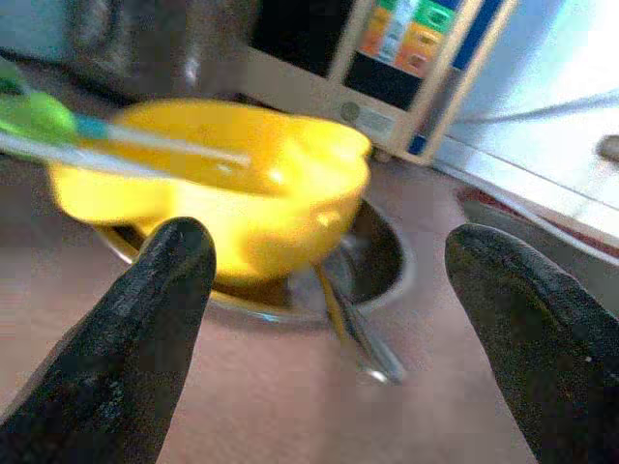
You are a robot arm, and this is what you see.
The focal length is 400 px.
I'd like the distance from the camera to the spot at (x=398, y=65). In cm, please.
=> 36.2 cm
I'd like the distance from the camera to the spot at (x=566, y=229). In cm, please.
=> 52.2 cm
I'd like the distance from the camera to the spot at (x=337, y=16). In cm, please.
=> 34.6 cm
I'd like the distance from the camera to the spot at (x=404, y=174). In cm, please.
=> 44.2 cm
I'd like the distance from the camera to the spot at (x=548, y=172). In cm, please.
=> 56.1 cm
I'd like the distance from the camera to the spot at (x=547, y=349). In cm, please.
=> 6.8 cm
